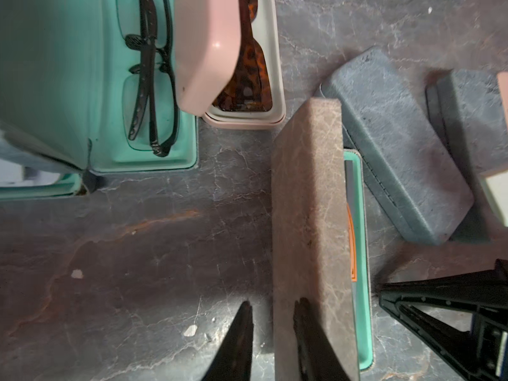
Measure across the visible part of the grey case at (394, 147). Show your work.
Real size ≈ 16.1 cm
Edge pixels: (344, 64), (448, 237)
Size in pixels = √((448 - 344)² + (237 - 64)²) = 202 px
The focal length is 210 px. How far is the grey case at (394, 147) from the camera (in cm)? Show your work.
Distance from the camera = focal length · real size / size in pixels = 210 · 16.1 / 202 = 16.7 cm
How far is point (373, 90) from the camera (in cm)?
17.9
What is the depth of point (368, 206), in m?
0.20
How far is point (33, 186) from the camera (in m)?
0.12
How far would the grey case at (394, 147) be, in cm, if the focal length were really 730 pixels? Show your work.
Distance from the camera = focal length · real size / size in pixels = 730 · 16.1 / 202 = 58.2 cm
